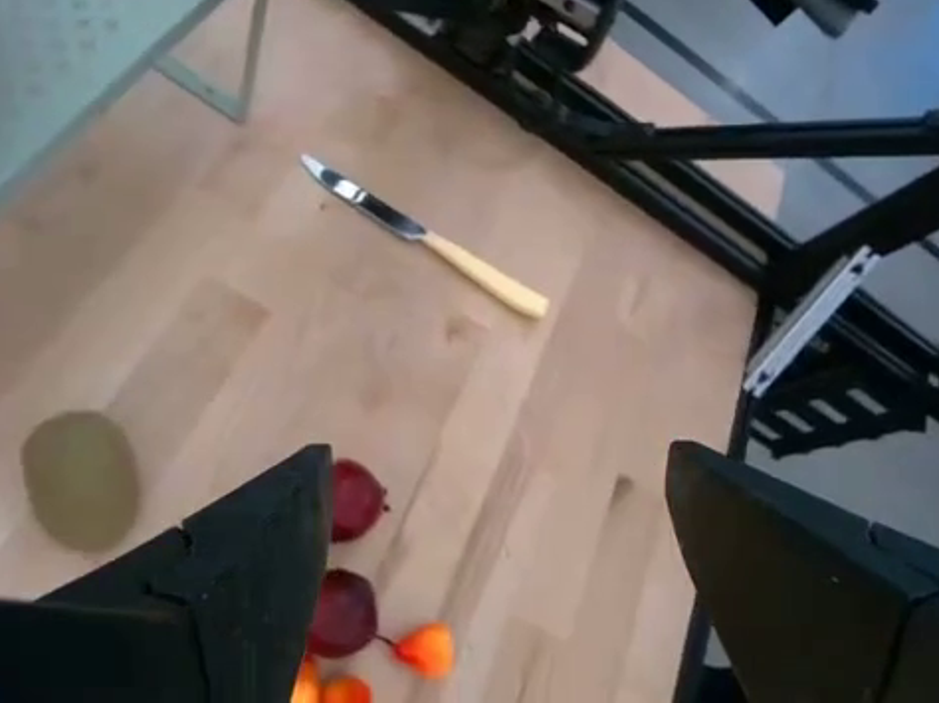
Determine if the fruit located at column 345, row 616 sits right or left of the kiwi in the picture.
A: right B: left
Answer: A: right
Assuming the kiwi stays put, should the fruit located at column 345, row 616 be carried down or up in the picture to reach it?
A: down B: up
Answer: B: up
